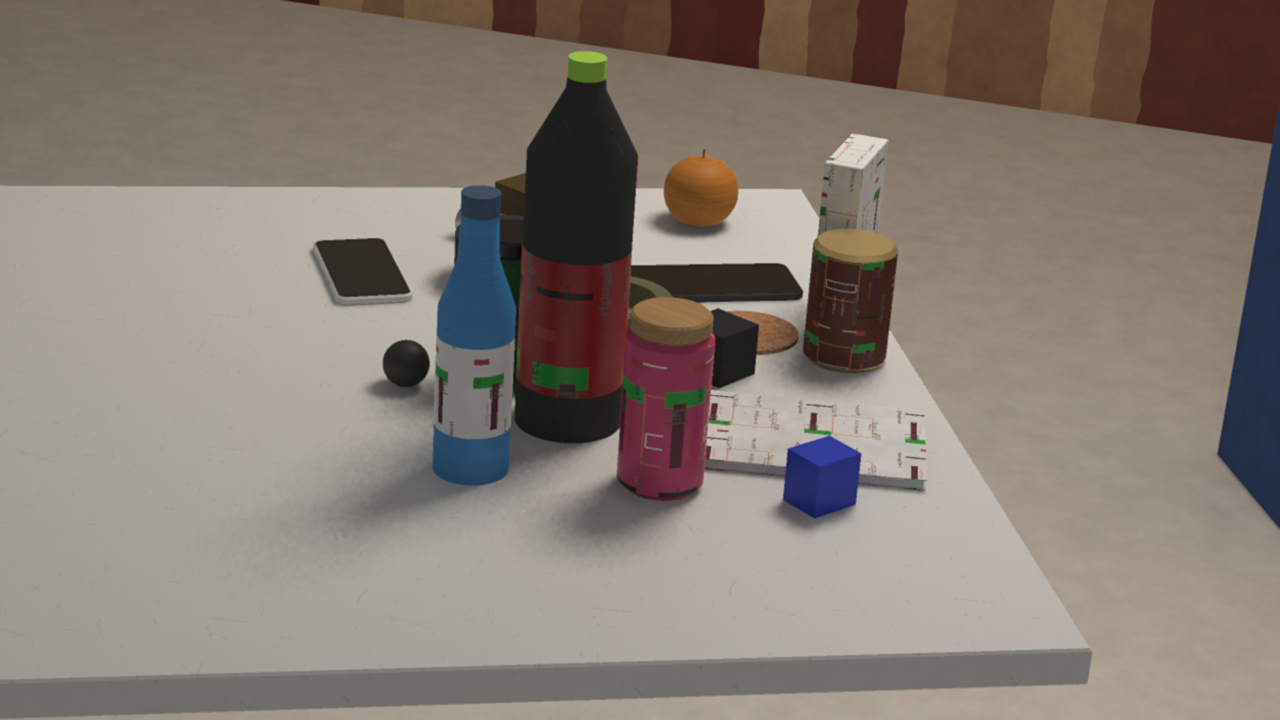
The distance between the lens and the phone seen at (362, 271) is 2.26 m.
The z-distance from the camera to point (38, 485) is 1.85 m.
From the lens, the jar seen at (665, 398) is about 1.85 m away.
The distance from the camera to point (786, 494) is 1.90 m.
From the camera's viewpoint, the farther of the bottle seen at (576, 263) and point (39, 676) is the bottle seen at (576, 263).
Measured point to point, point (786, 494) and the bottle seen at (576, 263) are 0.24 m apart.
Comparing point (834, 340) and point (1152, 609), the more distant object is point (1152, 609).
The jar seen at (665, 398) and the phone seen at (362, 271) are 0.51 m apart.
